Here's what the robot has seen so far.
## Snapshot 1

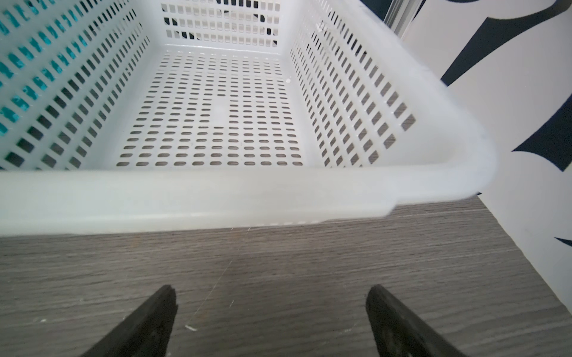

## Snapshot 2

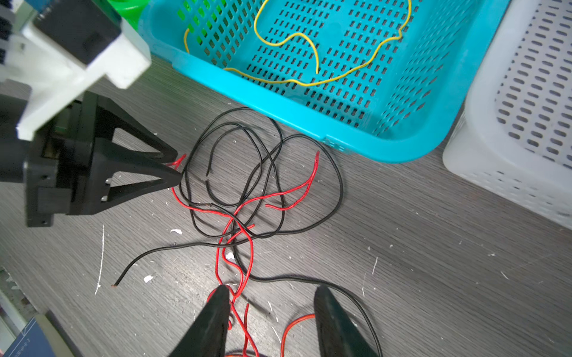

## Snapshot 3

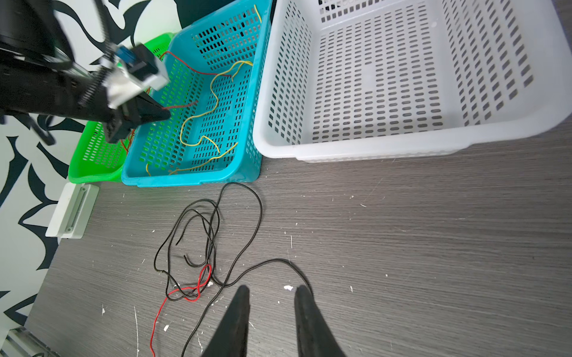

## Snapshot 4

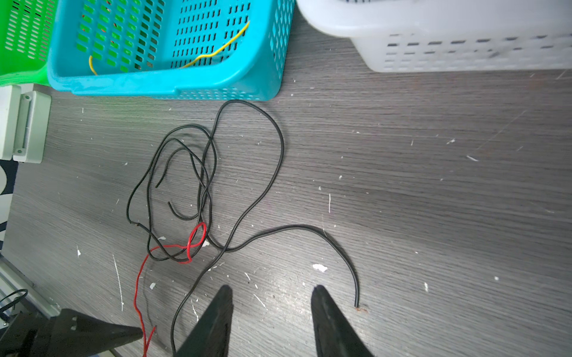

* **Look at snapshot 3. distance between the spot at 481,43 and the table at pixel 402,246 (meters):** 0.22
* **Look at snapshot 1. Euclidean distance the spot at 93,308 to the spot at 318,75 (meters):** 0.26
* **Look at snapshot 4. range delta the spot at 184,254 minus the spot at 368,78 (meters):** 0.07
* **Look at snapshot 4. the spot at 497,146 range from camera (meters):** 0.15
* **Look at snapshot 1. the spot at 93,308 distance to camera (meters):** 0.12
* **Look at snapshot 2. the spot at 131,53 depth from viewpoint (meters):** 0.12
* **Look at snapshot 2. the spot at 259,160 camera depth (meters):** 0.24
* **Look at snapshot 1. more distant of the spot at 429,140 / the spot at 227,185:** spot at 429,140
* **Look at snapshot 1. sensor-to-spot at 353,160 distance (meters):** 0.16
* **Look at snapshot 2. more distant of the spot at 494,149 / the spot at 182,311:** spot at 182,311
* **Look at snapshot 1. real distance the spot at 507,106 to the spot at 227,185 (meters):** 0.36
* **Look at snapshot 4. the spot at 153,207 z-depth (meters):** 0.28
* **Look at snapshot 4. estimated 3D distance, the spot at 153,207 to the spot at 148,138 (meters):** 0.10
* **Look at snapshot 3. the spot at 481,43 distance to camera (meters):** 0.21
